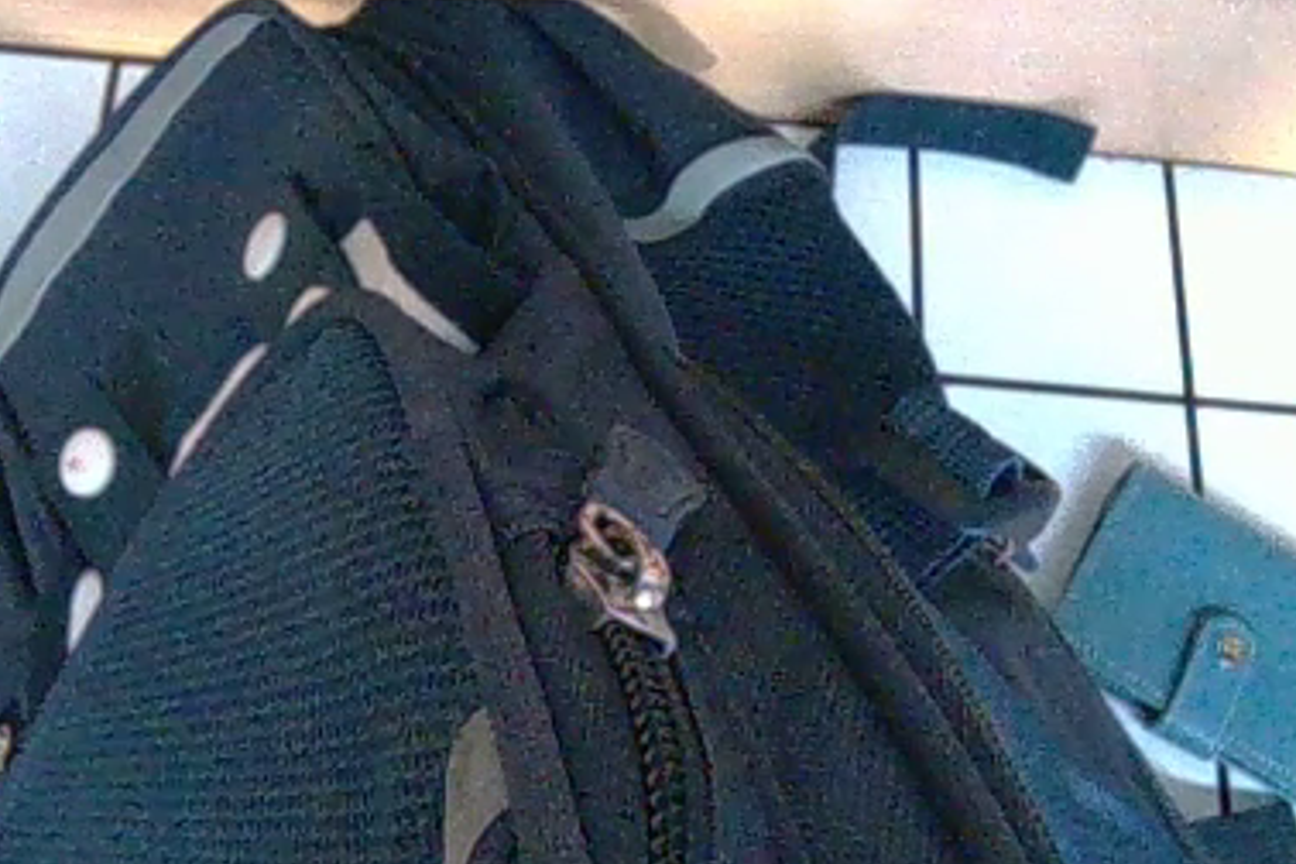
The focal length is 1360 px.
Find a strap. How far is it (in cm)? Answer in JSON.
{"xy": [1037, 138], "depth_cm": 50.0}
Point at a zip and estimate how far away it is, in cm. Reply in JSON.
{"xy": [615, 567], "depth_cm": 12.8}
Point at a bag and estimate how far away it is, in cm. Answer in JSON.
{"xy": [509, 564], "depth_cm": 12.7}
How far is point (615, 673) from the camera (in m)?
0.12
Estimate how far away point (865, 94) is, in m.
0.49
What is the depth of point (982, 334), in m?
0.49
